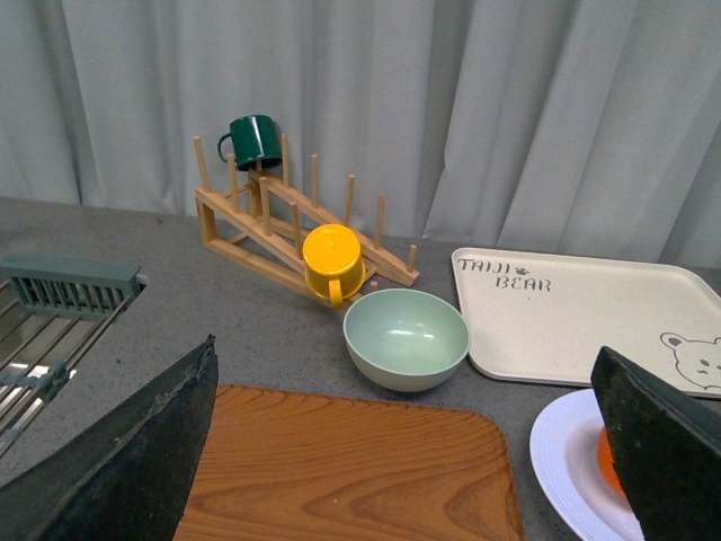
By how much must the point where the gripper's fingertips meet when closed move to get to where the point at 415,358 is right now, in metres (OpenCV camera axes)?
(0.053, 0.075, 0.414)

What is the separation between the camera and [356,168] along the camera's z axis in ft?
2.35

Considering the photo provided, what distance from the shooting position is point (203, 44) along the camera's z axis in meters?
0.65

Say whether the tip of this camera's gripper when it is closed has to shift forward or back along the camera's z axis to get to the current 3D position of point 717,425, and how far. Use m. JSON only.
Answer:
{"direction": "back", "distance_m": 0.029}

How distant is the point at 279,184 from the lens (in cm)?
72.0

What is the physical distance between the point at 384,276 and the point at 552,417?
0.31 meters

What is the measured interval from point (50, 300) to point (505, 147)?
722 millimetres

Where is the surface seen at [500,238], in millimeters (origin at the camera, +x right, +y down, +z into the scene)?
(235, -65, 749)

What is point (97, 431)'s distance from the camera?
7.0 centimetres

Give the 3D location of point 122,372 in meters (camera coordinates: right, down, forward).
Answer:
(-0.261, 0.104, 0.489)

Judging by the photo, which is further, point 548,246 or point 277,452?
point 548,246

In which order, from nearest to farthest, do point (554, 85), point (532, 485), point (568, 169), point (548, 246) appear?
point (532, 485), point (554, 85), point (568, 169), point (548, 246)

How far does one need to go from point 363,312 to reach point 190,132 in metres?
0.43

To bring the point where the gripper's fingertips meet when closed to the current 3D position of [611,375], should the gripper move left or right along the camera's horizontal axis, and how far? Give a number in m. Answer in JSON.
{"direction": "right", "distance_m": 0.042}

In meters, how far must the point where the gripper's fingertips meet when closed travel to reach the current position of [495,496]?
0.34

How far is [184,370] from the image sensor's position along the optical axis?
86mm

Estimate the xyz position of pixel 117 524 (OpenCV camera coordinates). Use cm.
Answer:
(-3.6, 3.7, 6.6)

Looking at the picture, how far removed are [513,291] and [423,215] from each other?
195 mm

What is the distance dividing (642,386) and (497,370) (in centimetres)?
45.5

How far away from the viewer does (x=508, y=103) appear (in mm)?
641

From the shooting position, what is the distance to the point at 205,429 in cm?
9.2

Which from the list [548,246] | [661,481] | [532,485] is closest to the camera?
[661,481]

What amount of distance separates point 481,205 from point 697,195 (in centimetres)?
33.3

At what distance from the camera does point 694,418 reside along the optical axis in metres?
0.07

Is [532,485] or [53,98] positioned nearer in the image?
[532,485]

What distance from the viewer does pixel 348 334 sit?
0.49 m

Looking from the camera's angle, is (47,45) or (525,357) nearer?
(525,357)
